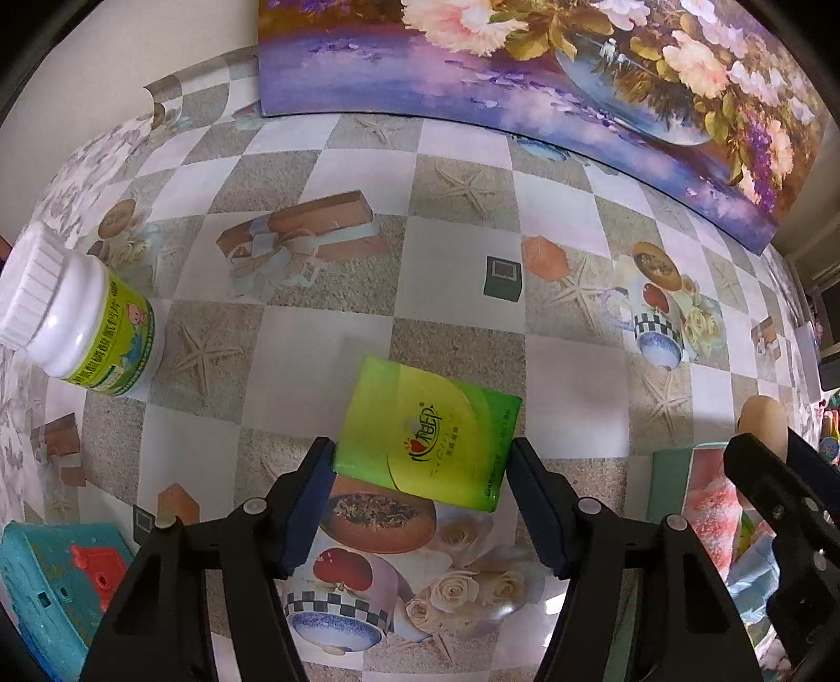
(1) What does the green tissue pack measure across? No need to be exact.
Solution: 6 centimetres.
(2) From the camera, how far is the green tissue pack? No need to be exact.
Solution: 11 centimetres.
